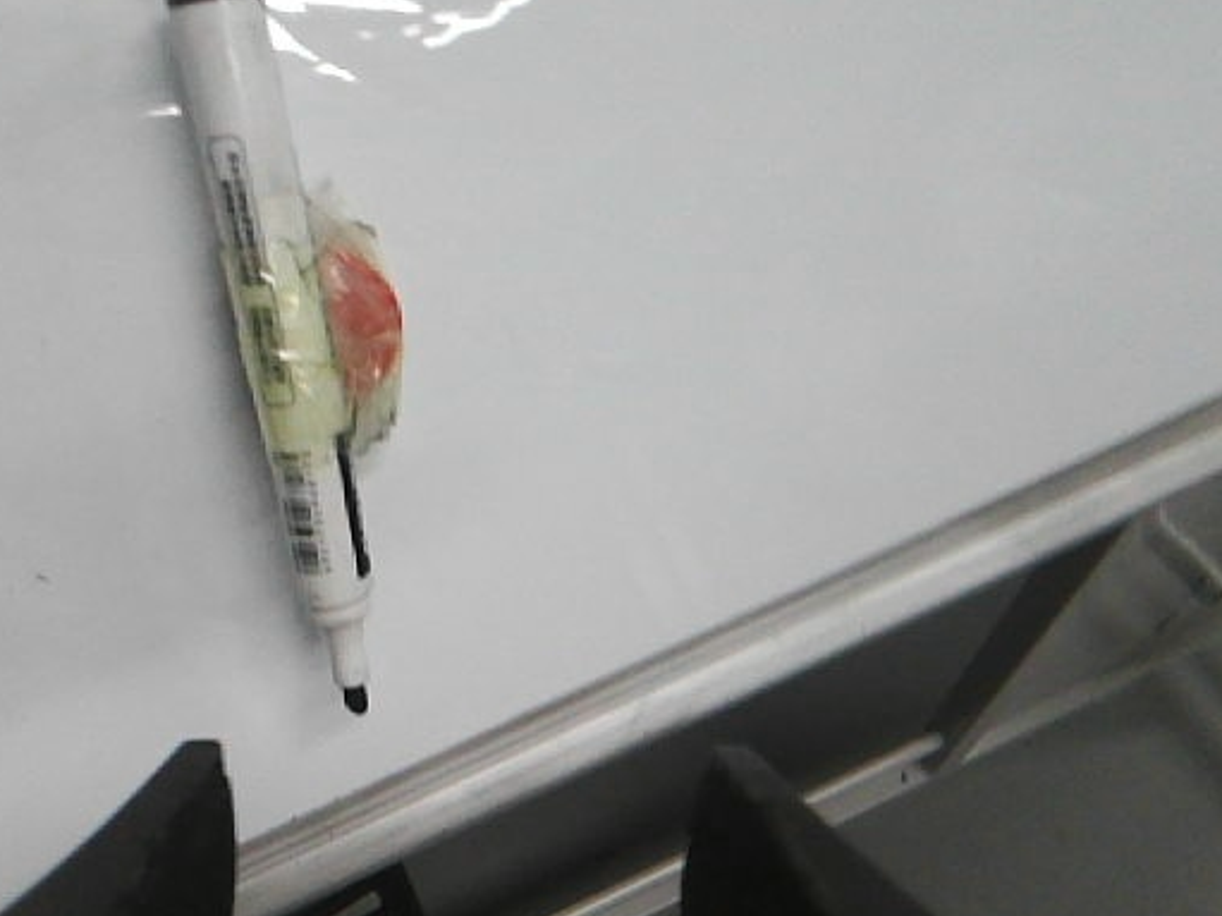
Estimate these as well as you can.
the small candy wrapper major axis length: 4 centimeters
